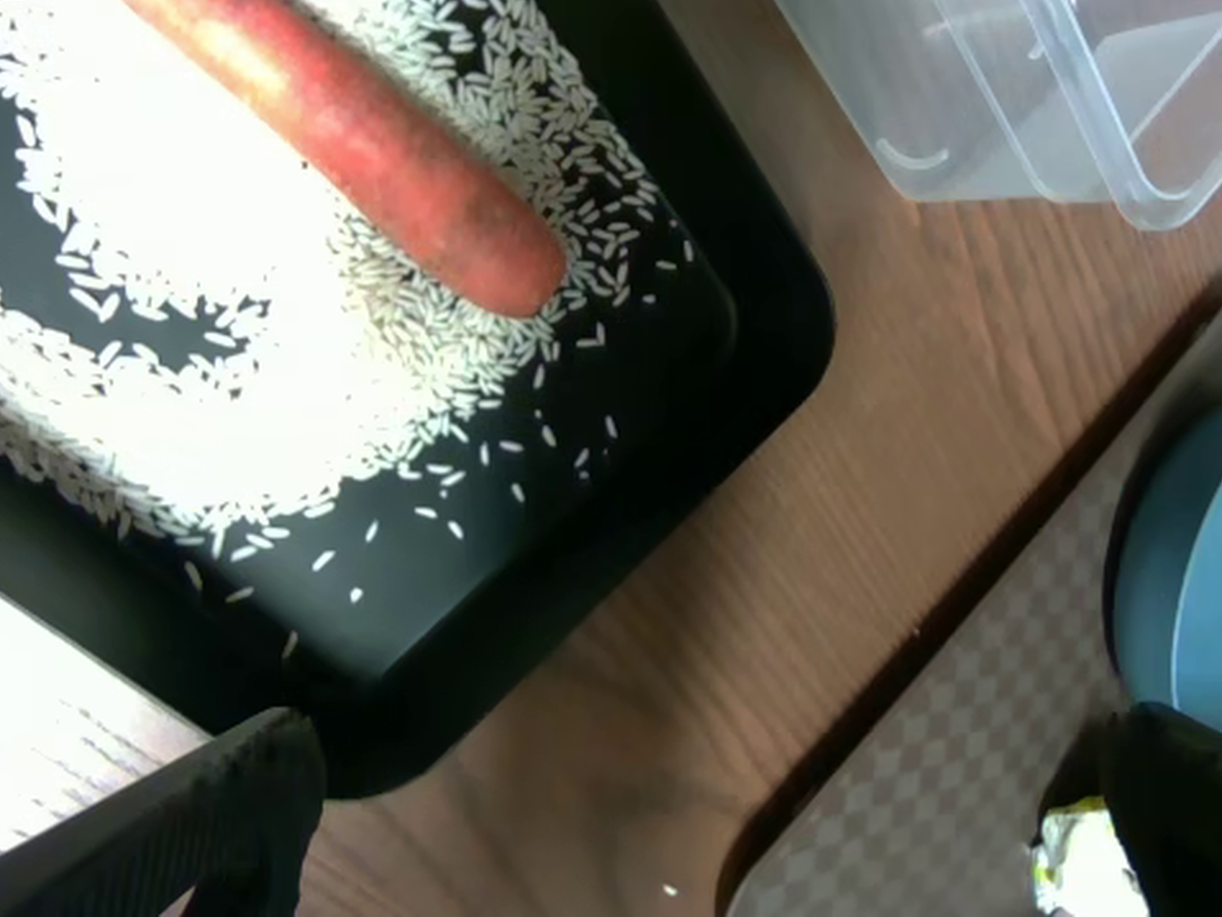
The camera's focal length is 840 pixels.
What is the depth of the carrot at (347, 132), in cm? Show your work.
Real span ≈ 2.6 cm
Edges: (317, 167), (392, 83)
Apparent span = √((392 - 317)² + (167 - 83)²) = 113 px
Depth = focal length × real span / apparent span = 840 × 2.6 / 113 = 19.3 cm
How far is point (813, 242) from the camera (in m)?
0.275
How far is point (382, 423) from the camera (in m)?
0.220
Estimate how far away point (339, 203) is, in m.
0.205
